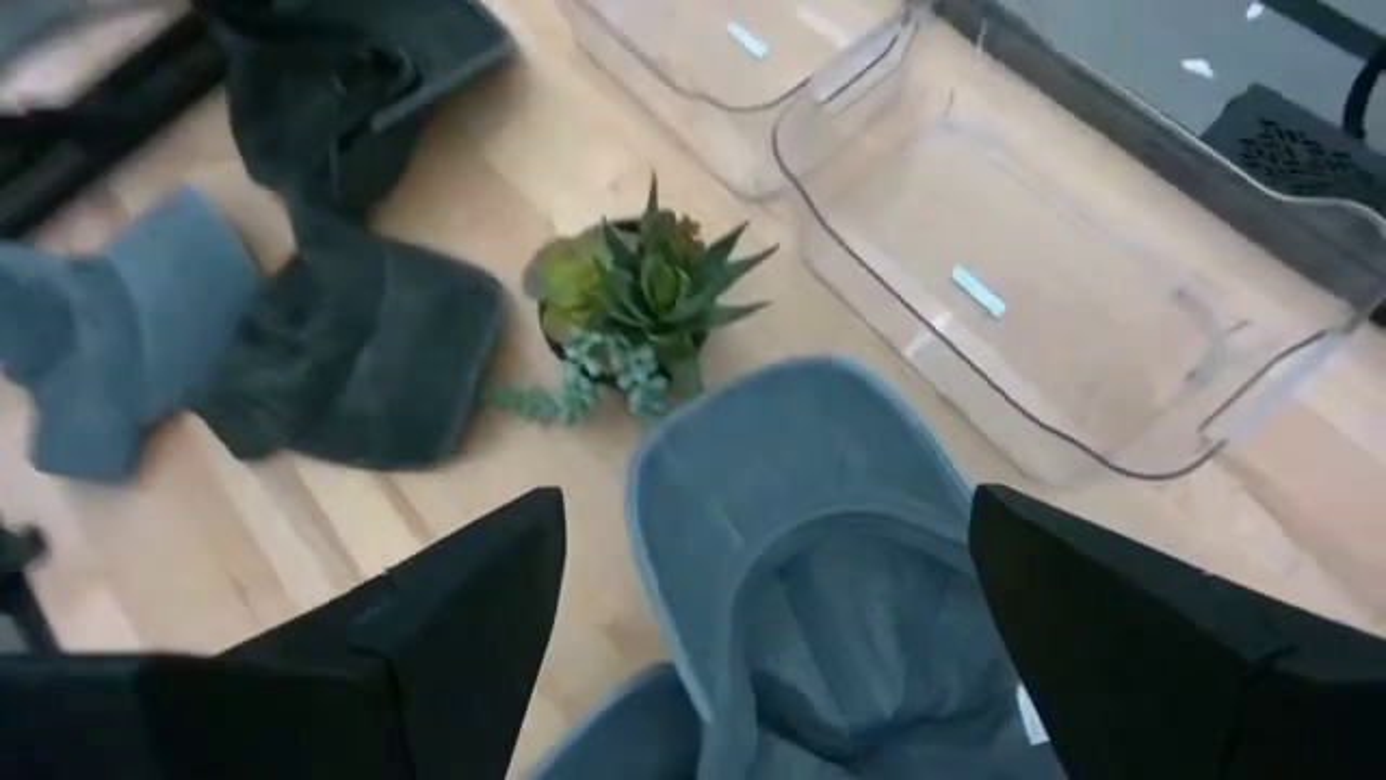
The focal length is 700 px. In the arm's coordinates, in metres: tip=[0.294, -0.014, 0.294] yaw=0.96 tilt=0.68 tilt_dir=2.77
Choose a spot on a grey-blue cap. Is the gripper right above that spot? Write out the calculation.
Grey-blue cap: at (834, 551)
Where the gripper would land: (811, 579)
Offset right in the image ~ 0.013 m
Offset up in the image ~ 0.015 m
Image right, in the arm's axes = (cos(yaw), sin(yaw)) = (cos(0.96), sin(0.96)) = (0.574, 0.819)
Image up, in the arm's axes = (-sin(yaw), cos(yaw)) = (-0.819, 0.574)
Move = offset right * image right + offset up * image up = 0.013 * (0.574, 0.819) + 0.015 * (-0.819, 0.574) = (-0.005, 0.019) m
Goal = tip + move = (0.294, -0.014) + (-0.005, 0.019) = (0.289, 0.005) m
Length of the move = sqrt((-0.005)**2 + 0.019**2) = 0.01965 m
Lined up (within 0.02 m)? 0.01965 < 0.02, so yes
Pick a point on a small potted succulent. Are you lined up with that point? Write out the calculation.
Small potted succulent: at (635, 293)
Where the gripper would land: (811, 579)
Offset right in the image ~ -0.081 m
Offset up in the image ~ 0.139 m
Image right, in the arm's axes = (cos(yaw), sin(yaw)) = (cos(0.96), sin(0.96)) = (0.574, 0.819)
Image up, in the arm's axes = (-sin(yaw), cos(yaw)) = (-0.819, 0.574)
Move = offset right * image right + offset up * image up = -0.081 * (0.574, 0.819) + 0.139 * (-0.819, 0.574) = (-0.160, 0.013) m
Goal = tip + move = (0.294, -0.014) + (-0.160, 0.013) = (0.134, -0.001) m
Length of the move = sqrt((-0.160)**2 + 0.013**2) = 0.161 m
Lined up (within 0.02 m)? 0.161 >= 0.02, so no
